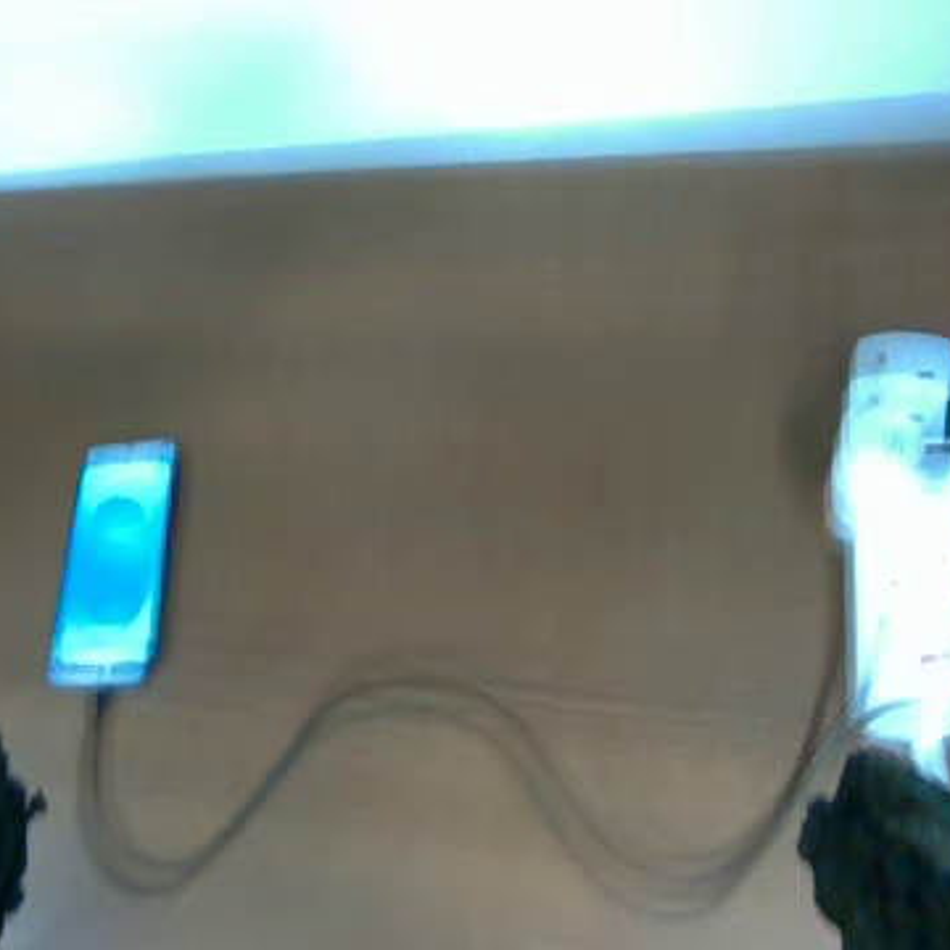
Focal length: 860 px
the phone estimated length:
17.0 centimetres
